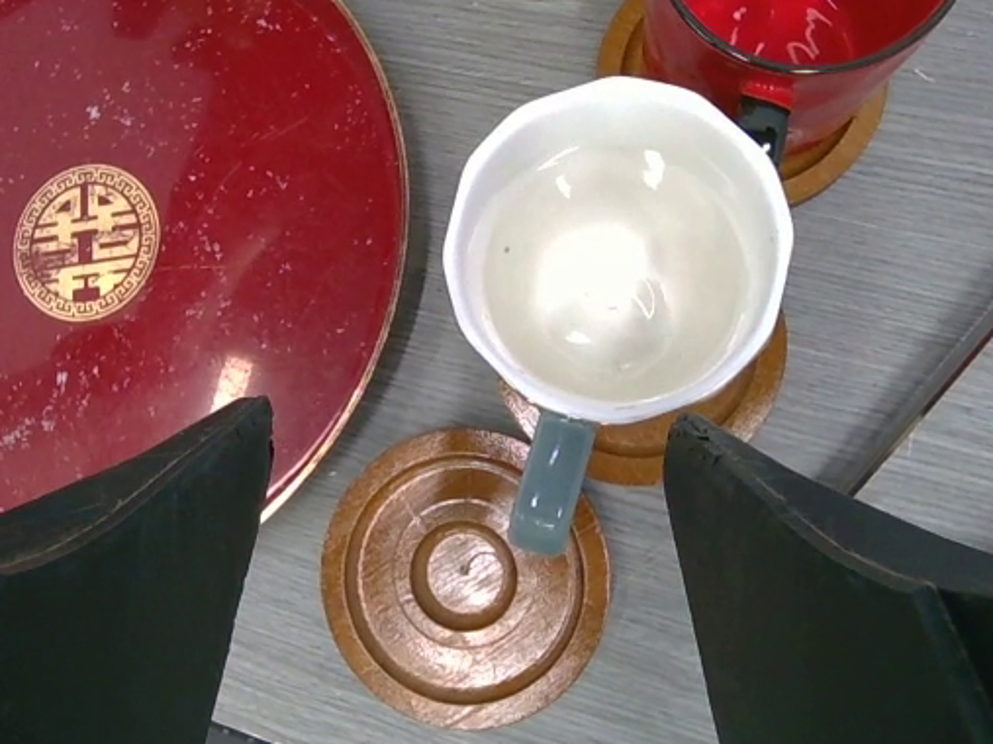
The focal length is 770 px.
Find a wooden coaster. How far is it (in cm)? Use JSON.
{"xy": [467, 629], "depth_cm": 28.5}
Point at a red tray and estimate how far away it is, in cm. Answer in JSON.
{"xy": [128, 188], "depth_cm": 33.4}
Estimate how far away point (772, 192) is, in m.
0.177
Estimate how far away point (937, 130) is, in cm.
29.1
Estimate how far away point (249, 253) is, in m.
0.322
